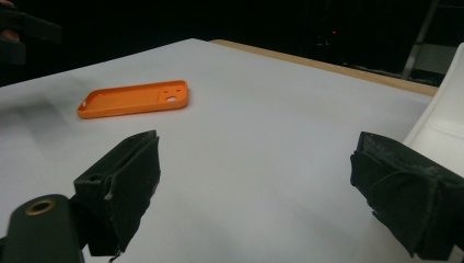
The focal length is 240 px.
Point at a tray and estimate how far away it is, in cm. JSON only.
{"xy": [445, 110], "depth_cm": 26.4}
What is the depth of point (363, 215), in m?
0.188
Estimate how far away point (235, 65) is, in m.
0.478
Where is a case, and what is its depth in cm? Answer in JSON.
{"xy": [134, 99], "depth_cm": 36.6}
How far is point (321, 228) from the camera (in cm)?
18.0
